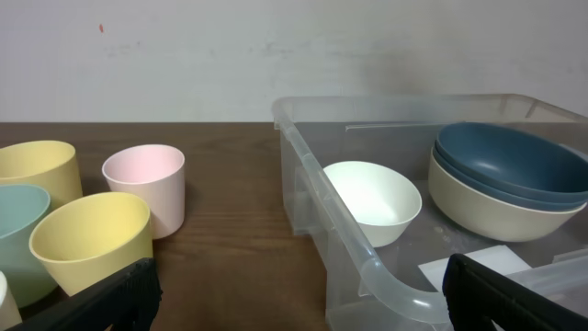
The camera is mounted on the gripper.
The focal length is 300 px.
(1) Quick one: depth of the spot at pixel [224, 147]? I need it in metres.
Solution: 0.511 m
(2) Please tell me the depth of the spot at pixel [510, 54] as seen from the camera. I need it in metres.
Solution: 0.591 m
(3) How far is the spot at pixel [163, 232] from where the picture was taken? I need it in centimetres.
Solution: 32.2 cm
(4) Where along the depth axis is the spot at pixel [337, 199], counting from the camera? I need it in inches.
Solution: 7.5 in
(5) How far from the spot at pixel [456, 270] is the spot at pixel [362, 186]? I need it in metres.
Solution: 0.305 m
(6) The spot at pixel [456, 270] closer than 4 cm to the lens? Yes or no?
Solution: no
